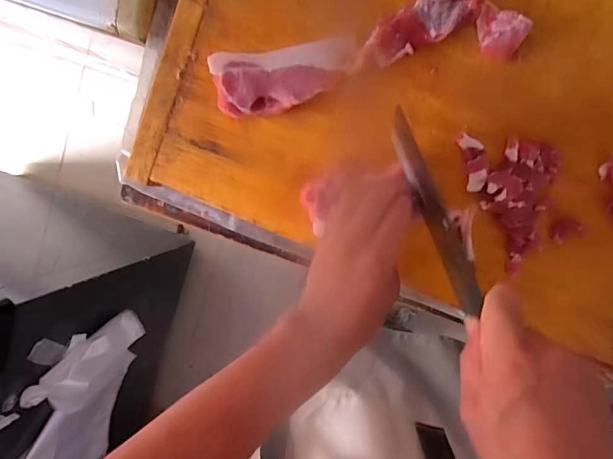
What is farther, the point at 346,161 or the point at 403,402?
the point at 403,402

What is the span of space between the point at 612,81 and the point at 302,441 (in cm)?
46.3

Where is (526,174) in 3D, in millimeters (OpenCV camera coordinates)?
(202, -50, 380)

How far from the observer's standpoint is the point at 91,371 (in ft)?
2.678

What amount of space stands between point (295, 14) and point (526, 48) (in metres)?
0.223

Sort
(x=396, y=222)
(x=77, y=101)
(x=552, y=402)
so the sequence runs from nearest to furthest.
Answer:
(x=552, y=402)
(x=396, y=222)
(x=77, y=101)

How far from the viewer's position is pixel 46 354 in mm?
735

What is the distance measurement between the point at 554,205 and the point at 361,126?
20.0 centimetres

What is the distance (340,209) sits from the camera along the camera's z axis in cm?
36.6

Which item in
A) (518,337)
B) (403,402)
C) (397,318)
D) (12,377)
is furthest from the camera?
(397,318)

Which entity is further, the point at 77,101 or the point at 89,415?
the point at 77,101

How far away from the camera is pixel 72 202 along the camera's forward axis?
1428mm

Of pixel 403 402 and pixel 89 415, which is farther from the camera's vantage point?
pixel 89 415

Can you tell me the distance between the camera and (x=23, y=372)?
0.733 meters

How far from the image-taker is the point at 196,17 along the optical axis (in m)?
0.426

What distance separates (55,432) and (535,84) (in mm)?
984

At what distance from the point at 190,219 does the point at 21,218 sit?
4.266ft

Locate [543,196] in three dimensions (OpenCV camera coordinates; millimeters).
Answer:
(226, -32, 395)

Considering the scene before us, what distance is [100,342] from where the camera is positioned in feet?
2.732

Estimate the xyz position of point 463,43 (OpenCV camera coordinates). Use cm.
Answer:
(14.8, -17.5, 39.1)

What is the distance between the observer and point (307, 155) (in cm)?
42.7

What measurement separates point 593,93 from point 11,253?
5.716 ft

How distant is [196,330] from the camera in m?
1.391
